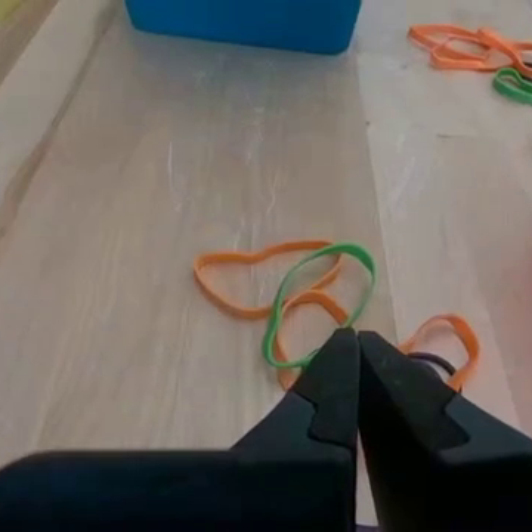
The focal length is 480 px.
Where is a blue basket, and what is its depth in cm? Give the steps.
Position in the image: (290, 24)
Opposite edges: (136, 27), (353, 27)
Apparent size = 353 − 136 = 217 px
Real size ≈ 16.1 cm
Depth = focal length × real size ÷ apparent size = 480 × 16.1 ÷ 217 = 35.6 cm
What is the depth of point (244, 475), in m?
0.04
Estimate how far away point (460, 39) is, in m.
0.40
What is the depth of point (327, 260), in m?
0.24
